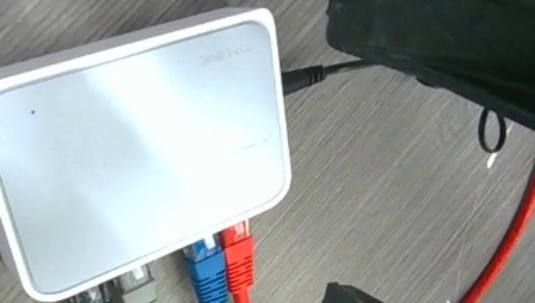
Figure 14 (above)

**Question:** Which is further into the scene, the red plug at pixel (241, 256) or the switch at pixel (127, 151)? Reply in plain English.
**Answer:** The farther one is the red plug.

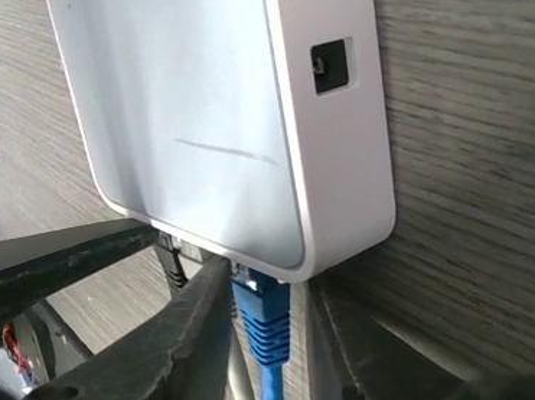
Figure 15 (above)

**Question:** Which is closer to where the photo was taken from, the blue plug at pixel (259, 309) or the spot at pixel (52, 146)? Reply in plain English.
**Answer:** Looks like the blue plug at pixel (259, 309).

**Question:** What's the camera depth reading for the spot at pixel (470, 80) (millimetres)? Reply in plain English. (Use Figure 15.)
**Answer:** 100 millimetres.

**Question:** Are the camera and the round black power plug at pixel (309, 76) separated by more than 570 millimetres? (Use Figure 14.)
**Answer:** No

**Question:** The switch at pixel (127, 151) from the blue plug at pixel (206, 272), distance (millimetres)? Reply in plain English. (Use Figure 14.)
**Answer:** 62 millimetres or so.

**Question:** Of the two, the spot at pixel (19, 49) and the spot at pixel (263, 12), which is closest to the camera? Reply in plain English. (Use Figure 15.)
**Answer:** I'd say the spot at pixel (263, 12).

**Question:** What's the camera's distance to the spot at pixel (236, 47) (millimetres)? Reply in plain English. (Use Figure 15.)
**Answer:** Maybe 109 millimetres.

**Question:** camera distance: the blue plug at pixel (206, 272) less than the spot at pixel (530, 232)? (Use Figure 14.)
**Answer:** Yes

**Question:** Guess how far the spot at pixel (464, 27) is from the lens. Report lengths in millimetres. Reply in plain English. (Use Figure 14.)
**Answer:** It's about 147 millimetres away.

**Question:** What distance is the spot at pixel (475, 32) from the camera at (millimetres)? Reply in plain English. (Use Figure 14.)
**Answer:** Estimated at 146 millimetres.

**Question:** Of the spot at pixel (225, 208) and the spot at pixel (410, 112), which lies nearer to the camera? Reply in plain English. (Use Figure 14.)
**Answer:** The spot at pixel (225, 208) is nearer.

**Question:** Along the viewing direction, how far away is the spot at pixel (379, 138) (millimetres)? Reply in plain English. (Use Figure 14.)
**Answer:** The spot at pixel (379, 138) sits about 284 millimetres away.

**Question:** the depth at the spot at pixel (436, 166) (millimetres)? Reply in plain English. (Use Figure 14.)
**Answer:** I'd say 314 millimetres.

